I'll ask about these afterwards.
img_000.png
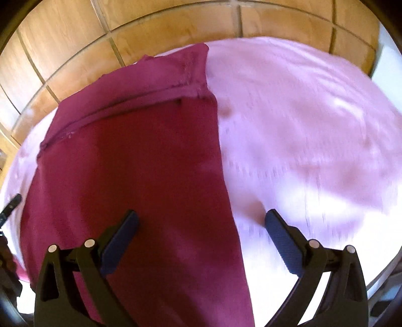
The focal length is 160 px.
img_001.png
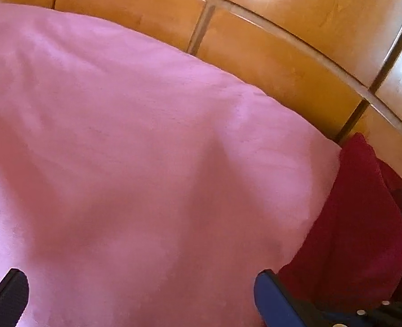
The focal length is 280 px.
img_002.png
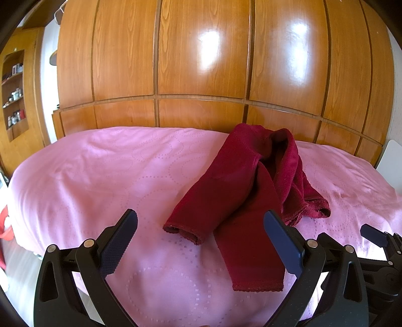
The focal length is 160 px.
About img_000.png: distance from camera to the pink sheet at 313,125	15.1 centimeters
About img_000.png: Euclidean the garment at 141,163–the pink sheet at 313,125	21.1 centimeters
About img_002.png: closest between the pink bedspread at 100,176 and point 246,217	Point 246,217
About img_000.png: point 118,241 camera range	8.2 centimeters
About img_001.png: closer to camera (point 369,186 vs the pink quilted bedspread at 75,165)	The pink quilted bedspread at 75,165
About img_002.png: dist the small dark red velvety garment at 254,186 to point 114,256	24.9 centimeters
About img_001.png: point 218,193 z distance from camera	24.9 centimeters
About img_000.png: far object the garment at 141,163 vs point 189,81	Point 189,81
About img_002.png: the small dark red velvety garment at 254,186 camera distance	27.0 centimeters
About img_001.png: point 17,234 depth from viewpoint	14.6 centimeters
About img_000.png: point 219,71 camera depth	22.7 centimeters
